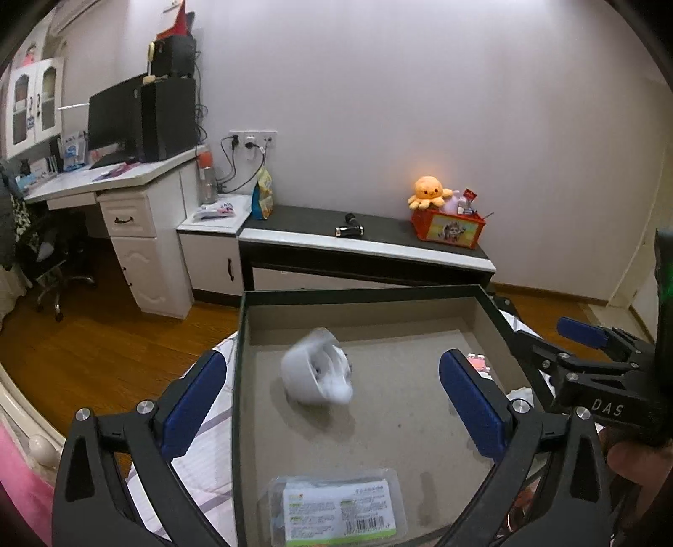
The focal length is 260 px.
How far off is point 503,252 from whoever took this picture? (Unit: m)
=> 1.375 m
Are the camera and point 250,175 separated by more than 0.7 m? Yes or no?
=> yes
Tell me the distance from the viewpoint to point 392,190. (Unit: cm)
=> 121.9 cm
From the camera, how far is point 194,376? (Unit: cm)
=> 8.0 cm
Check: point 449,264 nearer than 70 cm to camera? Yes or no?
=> no
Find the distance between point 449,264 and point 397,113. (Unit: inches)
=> 28.5 in
